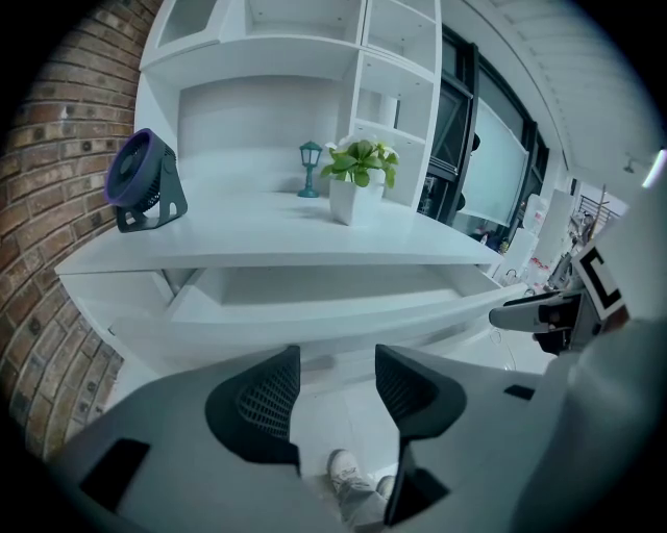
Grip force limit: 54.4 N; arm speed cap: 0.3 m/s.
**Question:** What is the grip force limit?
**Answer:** The grip force limit is 54.4 N.

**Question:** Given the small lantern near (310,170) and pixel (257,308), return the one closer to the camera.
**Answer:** Pixel (257,308)

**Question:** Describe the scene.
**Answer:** A white desk with built-in shelves stands beside a brick wall, with its drawer pulled open. On the desktop are a small dark fan, a teal lantern and a leafy plant in a white pot. Gripper jaws are in the foreground, and dark-framed windows are off to the right.

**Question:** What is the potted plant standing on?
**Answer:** It is standing on a white desktop.

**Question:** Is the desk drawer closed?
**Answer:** No, the drawer under the desktop is pulled open.

